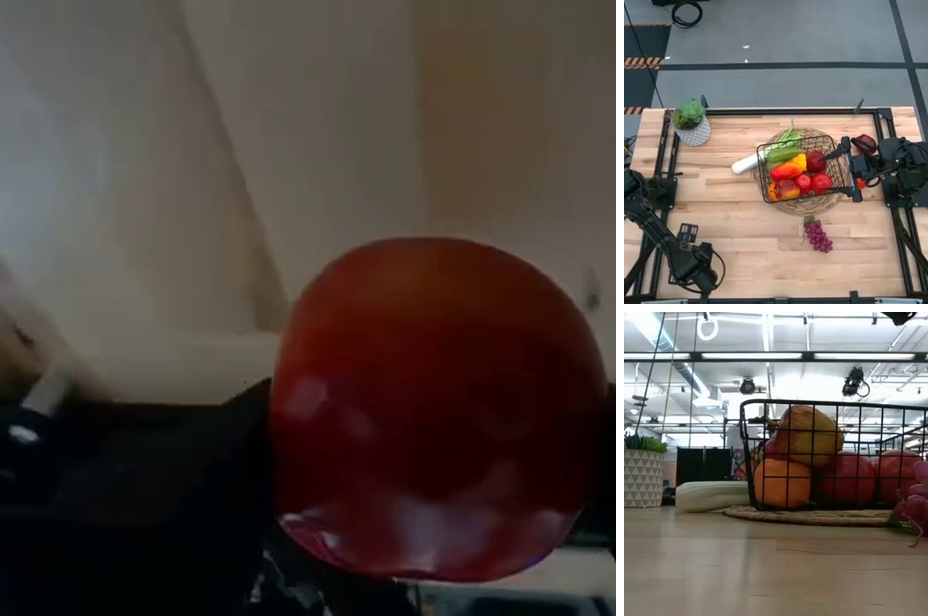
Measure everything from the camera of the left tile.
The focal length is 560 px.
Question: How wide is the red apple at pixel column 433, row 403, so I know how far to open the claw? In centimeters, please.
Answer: 5.1 cm

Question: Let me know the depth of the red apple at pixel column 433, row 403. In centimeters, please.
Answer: 7.6 cm

